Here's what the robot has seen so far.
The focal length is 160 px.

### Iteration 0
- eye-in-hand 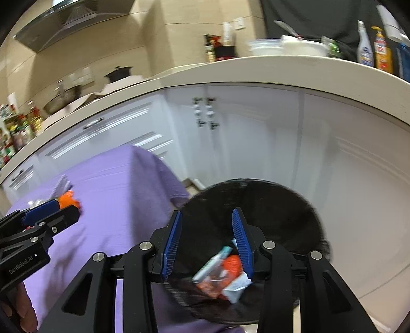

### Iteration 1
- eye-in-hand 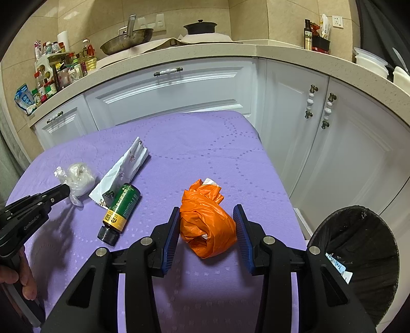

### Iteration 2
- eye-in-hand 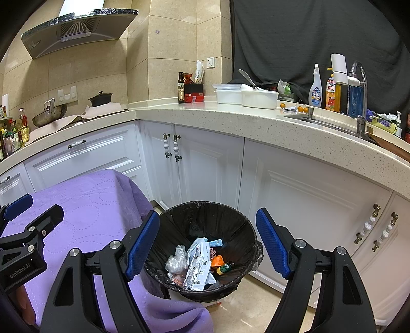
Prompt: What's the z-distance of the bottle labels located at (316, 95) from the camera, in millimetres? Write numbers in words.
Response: six hundred twenty-one millimetres

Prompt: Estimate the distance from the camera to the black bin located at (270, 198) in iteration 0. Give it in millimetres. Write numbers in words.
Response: three hundred fifteen millimetres

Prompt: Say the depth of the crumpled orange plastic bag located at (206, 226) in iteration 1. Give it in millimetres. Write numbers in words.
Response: ninety-one millimetres

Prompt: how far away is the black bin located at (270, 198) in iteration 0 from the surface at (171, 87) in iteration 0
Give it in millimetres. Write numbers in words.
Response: six hundred eighty-two millimetres

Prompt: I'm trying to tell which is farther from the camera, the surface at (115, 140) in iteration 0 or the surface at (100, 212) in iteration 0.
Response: the surface at (115, 140) in iteration 0

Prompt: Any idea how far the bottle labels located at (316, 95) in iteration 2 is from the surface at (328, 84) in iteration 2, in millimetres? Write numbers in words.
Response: one hundred thirteen millimetres

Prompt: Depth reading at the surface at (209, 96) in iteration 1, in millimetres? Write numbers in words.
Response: six hundred sixty-two millimetres

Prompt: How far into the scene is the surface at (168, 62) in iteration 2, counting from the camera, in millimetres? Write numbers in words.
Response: nine hundred twenty-four millimetres

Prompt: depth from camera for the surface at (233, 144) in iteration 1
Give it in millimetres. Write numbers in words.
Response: two hundred thirty-five millimetres

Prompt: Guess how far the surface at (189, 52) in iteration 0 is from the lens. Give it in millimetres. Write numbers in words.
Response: eight hundred forty-two millimetres

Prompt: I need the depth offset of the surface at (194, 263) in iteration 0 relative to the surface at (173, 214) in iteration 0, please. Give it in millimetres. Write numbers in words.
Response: one hundred eighty-two millimetres

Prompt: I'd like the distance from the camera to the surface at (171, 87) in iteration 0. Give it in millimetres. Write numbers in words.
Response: seven hundred twenty-eight millimetres

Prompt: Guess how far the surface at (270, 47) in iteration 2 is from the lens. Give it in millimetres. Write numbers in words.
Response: seven hundred nine millimetres

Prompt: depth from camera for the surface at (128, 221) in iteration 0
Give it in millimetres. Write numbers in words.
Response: two hundred millimetres

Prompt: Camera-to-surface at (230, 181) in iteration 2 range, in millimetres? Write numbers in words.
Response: five hundred twenty-five millimetres

